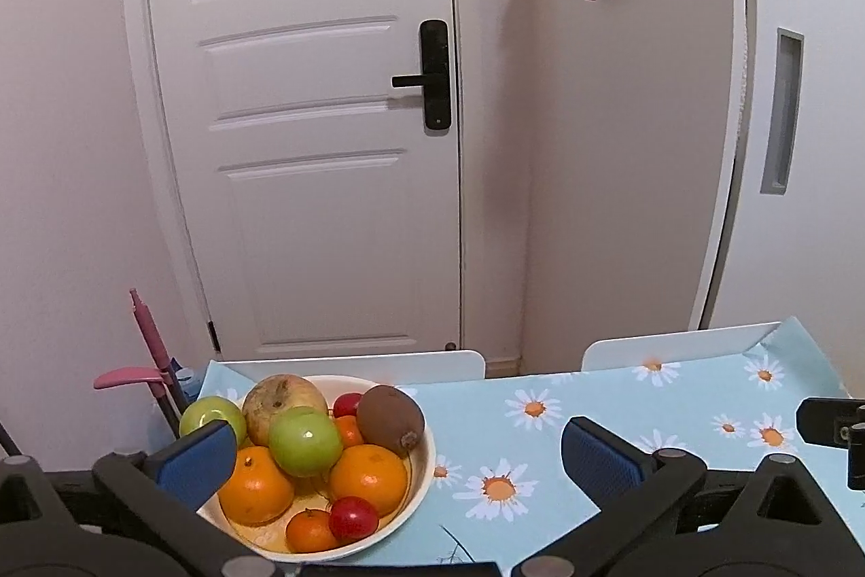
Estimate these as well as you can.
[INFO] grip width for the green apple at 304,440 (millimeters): 49
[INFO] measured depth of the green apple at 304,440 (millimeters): 338
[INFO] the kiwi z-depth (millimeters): 388
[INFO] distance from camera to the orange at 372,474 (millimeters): 347
